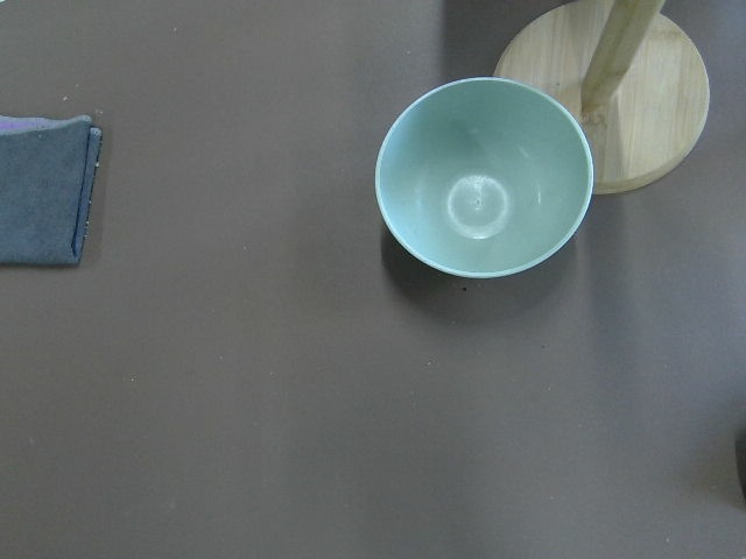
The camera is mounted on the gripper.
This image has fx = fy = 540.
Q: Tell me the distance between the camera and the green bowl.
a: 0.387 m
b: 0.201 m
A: a: 0.387 m
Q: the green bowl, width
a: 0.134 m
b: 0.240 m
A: a: 0.134 m
